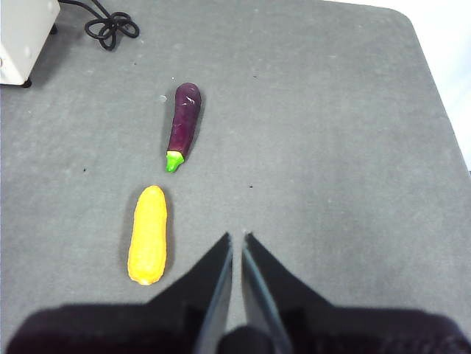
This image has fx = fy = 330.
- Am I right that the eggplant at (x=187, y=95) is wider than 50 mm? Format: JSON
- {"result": false}
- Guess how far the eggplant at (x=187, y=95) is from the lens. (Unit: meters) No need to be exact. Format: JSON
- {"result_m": 0.53}
